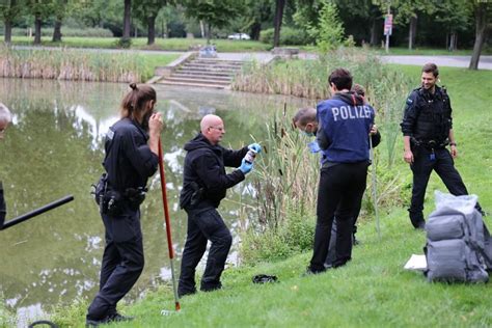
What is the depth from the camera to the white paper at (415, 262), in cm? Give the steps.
Opposite edges: (404, 265), (426, 265)
True size across the view: about 18.1 cm
Size in the image = 426 - 404 = 22 px
Focal length: about 680 px
Depth = focal length * true size / size in the image = 680 * 18.1 / 22 = 559.5 cm
